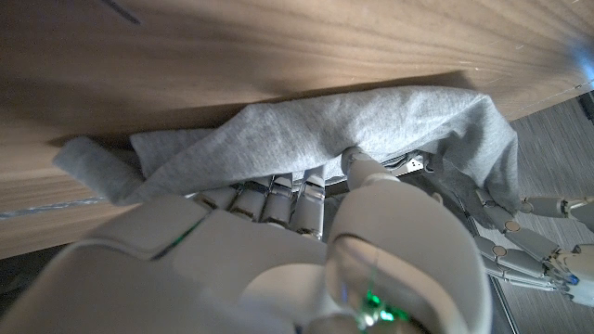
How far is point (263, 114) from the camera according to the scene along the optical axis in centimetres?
9.2

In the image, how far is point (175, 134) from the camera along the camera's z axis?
3.56 inches

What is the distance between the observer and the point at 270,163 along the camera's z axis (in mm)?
99

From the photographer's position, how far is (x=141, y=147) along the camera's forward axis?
0.09 meters

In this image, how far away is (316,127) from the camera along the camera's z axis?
0.329 ft
